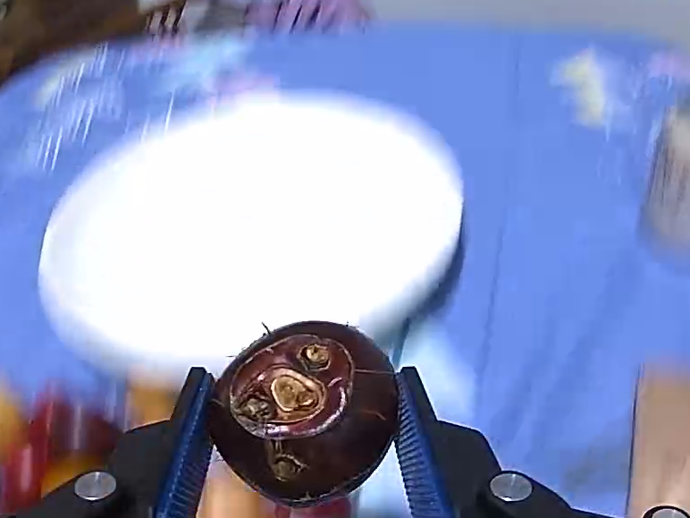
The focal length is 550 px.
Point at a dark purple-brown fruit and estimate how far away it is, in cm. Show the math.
Location: (304, 410)
Opposite edges: (245, 482), (369, 339)
Size in pixels = sqrt((369 - 245)^2 + (482 - 339)^2) = 189 px
Real size ≈ 4.4 cm
Distance from the camera = focal length * real size / size in pixels = 550 * 4.4 / 189 = 12.8 cm
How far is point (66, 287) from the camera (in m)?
0.303
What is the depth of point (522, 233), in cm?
33.1
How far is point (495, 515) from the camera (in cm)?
6.9
